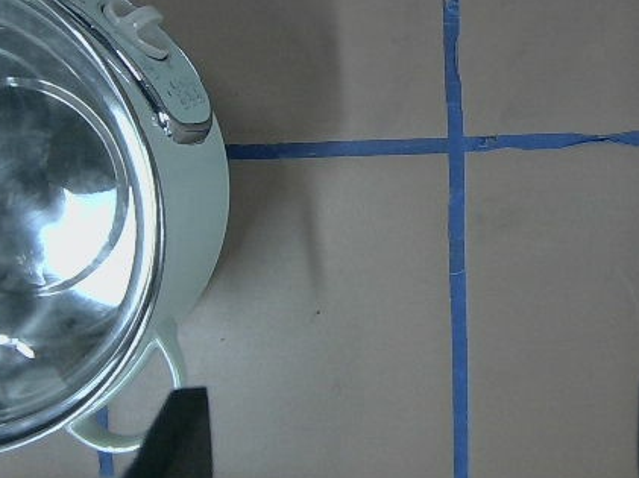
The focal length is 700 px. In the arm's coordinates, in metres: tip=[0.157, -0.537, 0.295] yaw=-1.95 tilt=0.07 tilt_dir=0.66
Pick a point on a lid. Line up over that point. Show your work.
Lid: pixel (22, 319)
Going straight down, the gripper lands at: (414, 207)
Error right in the picture ≈ -0.234 m
Error up in the picture ≈ -0.058 m
Picture right, in the arm's axes = (cos(yaw), sin(yaw)) = (cos(-1.95), sin(-1.95)) = (-0.370, -0.929)
Picture up, in the arm's axes = (-sin(yaw), cos(yaw)) = (0.929, -0.370)
Move = error right × picture right + error up × picture up = -0.234 × (-0.370, -0.929) + (-0.058) × (0.929, -0.370) = (0.033, 0.239) m
Goal = tip + move = (0.157, -0.537) + (0.033, 0.239) = (0.190, -0.298) m
Length of the move = √(0.033² + 0.239²) = 0.241 m
Lined up already (within 0.02 m)? 0.241 ≥ 0.02, so no
